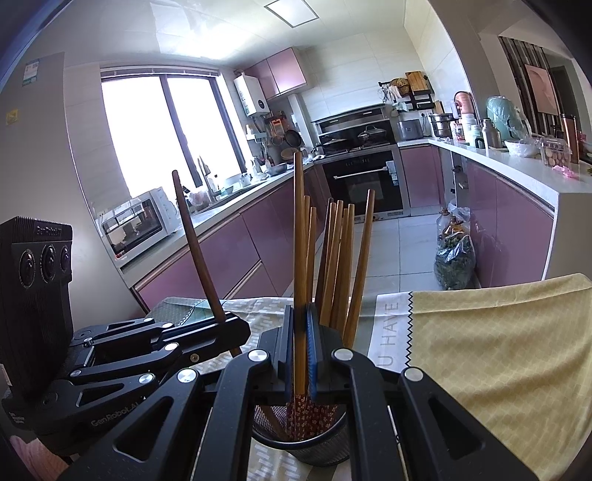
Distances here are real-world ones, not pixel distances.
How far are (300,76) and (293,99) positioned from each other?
38.6 cm

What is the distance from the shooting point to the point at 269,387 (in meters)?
0.067

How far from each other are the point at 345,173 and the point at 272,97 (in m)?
1.358

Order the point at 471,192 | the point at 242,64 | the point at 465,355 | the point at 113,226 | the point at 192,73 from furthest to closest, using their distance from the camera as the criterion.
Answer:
the point at 242,64
the point at 192,73
the point at 471,192
the point at 113,226
the point at 465,355

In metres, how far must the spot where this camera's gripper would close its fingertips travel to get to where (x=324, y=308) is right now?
0.028

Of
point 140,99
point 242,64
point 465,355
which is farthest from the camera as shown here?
point 242,64

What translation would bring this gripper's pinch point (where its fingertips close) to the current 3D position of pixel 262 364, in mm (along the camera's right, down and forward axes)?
(-13, 2, -55)

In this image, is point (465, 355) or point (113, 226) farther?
point (113, 226)

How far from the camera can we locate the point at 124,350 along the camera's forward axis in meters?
0.107

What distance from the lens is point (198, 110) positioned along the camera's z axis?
1808 millimetres

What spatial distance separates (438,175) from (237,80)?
243.2 centimetres

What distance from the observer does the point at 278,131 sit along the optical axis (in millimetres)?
2588

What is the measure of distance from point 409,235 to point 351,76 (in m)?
2.034

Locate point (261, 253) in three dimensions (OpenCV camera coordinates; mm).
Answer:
(-218, -17, 1393)

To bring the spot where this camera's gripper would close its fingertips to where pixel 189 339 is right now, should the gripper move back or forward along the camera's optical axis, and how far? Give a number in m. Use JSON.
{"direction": "back", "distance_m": 0.019}

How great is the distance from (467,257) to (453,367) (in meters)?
1.119

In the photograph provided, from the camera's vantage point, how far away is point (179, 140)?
158.9 centimetres

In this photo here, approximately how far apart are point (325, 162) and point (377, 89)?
1.217 meters

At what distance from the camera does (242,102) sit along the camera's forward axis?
2.132 meters

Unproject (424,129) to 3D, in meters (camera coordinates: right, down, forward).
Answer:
(1.372, -1.357, 1.872)

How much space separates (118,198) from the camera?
1043 mm

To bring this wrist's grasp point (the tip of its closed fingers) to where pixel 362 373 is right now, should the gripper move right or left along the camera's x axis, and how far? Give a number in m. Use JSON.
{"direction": "right", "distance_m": 0.021}

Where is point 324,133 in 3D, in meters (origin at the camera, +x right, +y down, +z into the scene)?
(0.334, -1.466, 2.434)

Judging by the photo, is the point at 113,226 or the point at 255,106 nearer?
the point at 113,226

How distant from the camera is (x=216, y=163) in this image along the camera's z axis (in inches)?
81.08

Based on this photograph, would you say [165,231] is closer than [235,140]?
Yes

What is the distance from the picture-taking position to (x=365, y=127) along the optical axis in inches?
84.88
